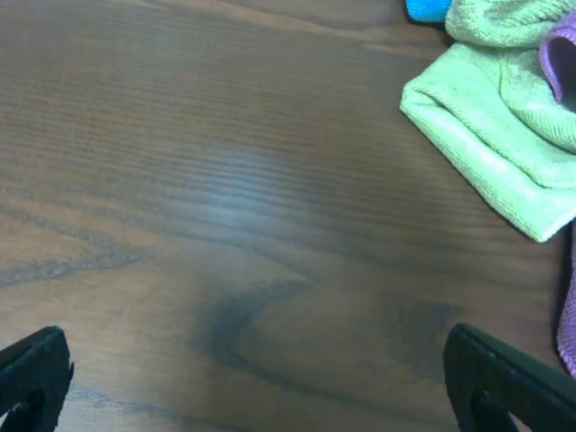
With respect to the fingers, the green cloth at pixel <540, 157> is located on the right.
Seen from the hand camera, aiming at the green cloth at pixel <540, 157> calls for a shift up.
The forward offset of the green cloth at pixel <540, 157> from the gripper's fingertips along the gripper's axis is 13.0 cm.
